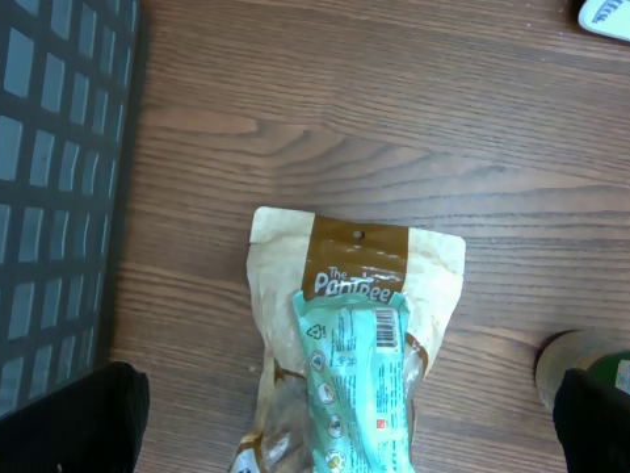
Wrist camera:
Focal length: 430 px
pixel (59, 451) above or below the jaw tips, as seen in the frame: below
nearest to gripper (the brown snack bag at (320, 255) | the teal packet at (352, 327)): the teal packet
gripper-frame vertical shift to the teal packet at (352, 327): 95 mm down
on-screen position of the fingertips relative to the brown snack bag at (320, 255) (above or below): below
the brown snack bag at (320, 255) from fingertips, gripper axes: 17 mm left / 68 mm down / 186 mm forward
